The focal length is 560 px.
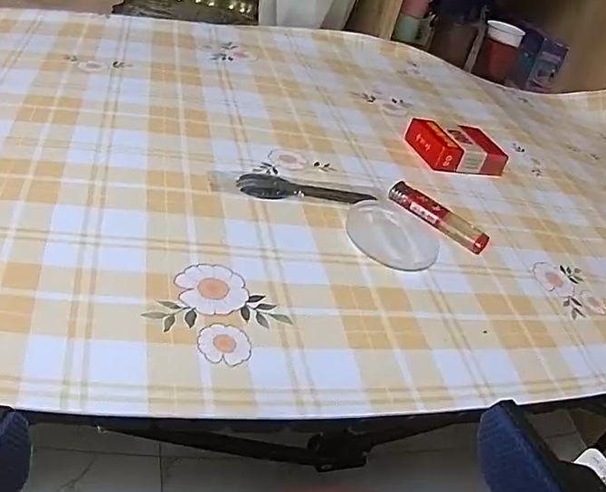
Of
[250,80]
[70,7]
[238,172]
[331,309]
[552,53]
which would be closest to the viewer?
[331,309]

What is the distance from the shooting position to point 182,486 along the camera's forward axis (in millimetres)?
699

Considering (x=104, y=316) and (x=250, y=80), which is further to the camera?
(x=250, y=80)

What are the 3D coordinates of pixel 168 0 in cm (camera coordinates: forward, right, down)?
(81.8, -21.0, -39.7)

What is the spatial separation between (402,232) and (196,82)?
0.252 meters

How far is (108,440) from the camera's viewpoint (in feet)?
2.350

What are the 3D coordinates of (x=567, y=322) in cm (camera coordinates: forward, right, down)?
(36.8, 19.2, 5.4)

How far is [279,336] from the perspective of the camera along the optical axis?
0.283 metres

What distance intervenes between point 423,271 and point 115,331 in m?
0.203

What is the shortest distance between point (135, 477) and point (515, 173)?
0.607 metres

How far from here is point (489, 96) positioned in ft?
2.446

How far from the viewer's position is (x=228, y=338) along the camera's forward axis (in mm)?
272

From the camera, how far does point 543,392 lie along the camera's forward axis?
0.303 metres

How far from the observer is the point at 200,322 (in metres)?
0.275

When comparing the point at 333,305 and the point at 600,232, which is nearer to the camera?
the point at 333,305

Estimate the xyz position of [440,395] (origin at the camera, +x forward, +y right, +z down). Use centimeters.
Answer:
(28.0, 7.3, 7.8)

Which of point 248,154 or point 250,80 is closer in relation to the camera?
point 248,154

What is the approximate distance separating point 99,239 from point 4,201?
6.9 cm

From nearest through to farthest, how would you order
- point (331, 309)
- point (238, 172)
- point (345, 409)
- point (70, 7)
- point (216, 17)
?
point (345, 409), point (331, 309), point (238, 172), point (70, 7), point (216, 17)

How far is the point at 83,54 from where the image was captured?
500mm

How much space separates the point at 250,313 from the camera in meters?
0.290

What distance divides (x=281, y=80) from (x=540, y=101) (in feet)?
1.661

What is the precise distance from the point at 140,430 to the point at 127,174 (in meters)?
0.189
